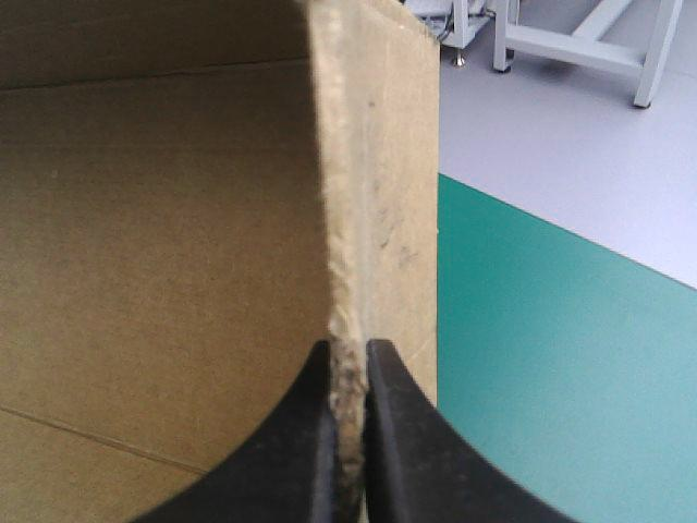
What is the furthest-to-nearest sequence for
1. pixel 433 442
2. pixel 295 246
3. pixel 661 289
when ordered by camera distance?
pixel 661 289, pixel 295 246, pixel 433 442

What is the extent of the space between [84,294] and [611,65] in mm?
2591

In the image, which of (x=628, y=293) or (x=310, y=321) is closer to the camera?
(x=310, y=321)

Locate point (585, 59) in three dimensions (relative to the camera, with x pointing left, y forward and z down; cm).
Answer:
(-106.2, 242.2, -79.0)

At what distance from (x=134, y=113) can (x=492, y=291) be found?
497mm

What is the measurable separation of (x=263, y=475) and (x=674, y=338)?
610mm

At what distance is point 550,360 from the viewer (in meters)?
0.57

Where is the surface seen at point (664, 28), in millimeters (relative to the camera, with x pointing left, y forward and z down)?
(-1279, 2186, -836)

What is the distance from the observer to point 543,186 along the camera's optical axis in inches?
82.73

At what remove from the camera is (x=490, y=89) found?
2.55 meters

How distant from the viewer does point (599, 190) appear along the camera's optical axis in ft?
6.70

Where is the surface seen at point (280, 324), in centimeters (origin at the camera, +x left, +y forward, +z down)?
(2.7, 21.7, 3.5)

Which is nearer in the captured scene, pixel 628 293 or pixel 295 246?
pixel 295 246

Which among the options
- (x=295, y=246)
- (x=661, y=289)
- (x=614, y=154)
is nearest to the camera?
(x=295, y=246)

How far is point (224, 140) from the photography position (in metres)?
0.21

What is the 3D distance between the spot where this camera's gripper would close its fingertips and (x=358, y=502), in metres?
0.03

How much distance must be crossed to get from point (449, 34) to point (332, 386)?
2683 millimetres

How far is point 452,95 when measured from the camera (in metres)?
2.57

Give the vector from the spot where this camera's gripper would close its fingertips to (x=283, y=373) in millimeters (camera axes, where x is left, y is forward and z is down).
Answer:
(27, 97, 23)

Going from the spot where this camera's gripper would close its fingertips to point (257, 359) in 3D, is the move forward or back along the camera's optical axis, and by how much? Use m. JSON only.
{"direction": "forward", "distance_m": 0.100}

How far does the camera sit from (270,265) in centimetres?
21.5

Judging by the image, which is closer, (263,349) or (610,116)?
(263,349)

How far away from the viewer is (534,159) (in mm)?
2205

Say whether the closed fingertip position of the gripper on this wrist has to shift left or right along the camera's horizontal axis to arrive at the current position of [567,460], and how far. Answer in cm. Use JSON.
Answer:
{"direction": "right", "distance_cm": 20.2}

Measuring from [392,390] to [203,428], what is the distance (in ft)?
0.56

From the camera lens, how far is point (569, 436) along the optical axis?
0.52 m

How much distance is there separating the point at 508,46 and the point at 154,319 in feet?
8.80
